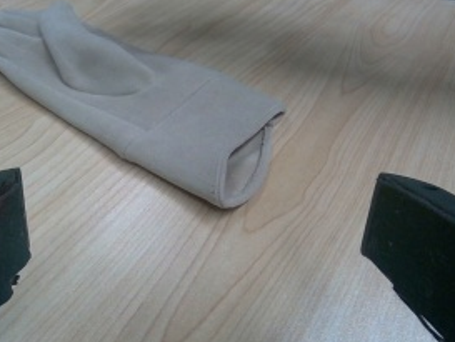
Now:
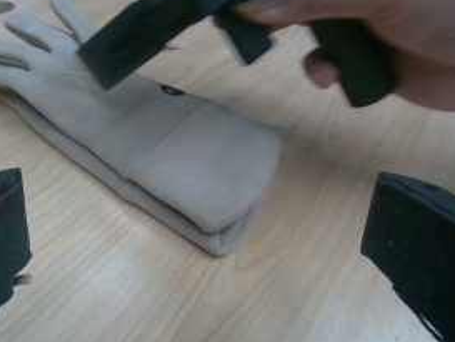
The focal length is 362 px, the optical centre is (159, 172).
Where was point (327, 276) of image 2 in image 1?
[343, 235]
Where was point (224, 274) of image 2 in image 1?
[231, 236]
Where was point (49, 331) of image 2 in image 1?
[44, 302]
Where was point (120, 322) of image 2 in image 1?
[121, 291]
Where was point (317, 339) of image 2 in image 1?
[334, 302]
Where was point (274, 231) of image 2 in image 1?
[284, 190]
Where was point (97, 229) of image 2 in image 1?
[93, 194]
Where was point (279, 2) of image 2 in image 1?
out of view
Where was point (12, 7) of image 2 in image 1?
out of view
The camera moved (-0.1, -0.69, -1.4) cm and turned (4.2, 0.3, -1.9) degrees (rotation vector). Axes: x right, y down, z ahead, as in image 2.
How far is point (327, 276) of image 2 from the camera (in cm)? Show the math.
In image 1: (343, 235)
Lens distortion: small
With the camera's turn undone = (343, 235) rotated by (-4.2, -0.3, 1.9) degrees = (341, 269)
Parallax in x = 341 − 327 = 14 px
Pixels from centre = 341 − 159 = 182 px
Depth = (focal length × move right − pixels from centre × move ahead) ÷ parallax = (362 × (-0.1) − 182 × (-1.4)) ÷ 14 = (-36.2 − (-254.8)) ÷ 14 = 218.6 ÷ 14 = 15.6 cm
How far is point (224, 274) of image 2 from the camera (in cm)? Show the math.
In image 1: (231, 236)
Lens distortion: small
With the camera's turn undone = (231, 236) rotated by (-4.2, -0.3, 1.9) degrees = (228, 266)
Parallax in y = 266 − 274 = -8 px, too small to triangulate
Depth ≈ 16.3 cm
